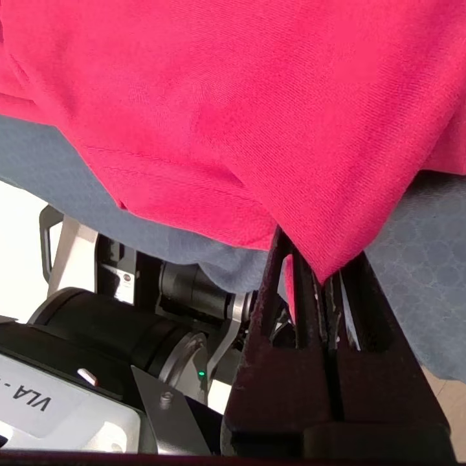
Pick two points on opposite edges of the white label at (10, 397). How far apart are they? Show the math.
Actual size ~ 4.5 cm
Endpoints: (0, 420), (25, 367)
Size in pixels = sqrt((25 - 0)**2 + (420 - 367)**2) = 59 px
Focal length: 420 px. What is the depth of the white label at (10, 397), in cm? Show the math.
Distance from the camera = focal length * actual size / size in pixels = 420 * 4.5 / 59 = 32.0 cm
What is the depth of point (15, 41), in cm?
14.8
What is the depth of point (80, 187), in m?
0.224
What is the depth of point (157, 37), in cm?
13.6
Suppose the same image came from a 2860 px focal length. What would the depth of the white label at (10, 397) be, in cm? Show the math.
Distance from the camera = focal length * actual size / size in pixels = 2860 * 4.5 / 59 = 218.1 cm
